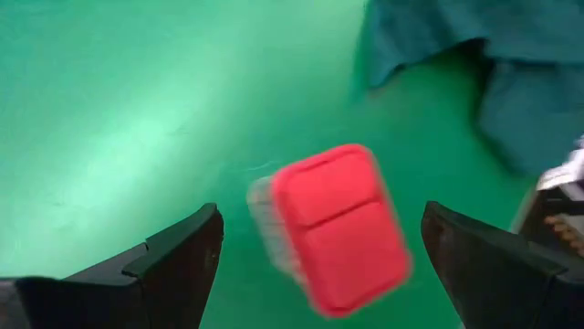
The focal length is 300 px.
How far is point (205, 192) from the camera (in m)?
0.187
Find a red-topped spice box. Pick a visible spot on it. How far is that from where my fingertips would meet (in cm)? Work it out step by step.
Where the fingertips would meet: pixel (322, 218), depth ≈ 11.0 cm
Red-topped spice box: pixel (338, 228), depth ≈ 12.3 cm
Ahead = object depth − fingertip depth = 12.3 − 11.0 = 1.3 cm
Right of the fingertips ≈ 0.8 cm
Down from the fingertips ≈ 0.6 cm
Total distance = √(ahead² + right² + down²) = √(1.3² + 0.8² + 0.6²) = 1.6 cm
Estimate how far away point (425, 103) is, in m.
0.242
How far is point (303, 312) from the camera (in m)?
0.196
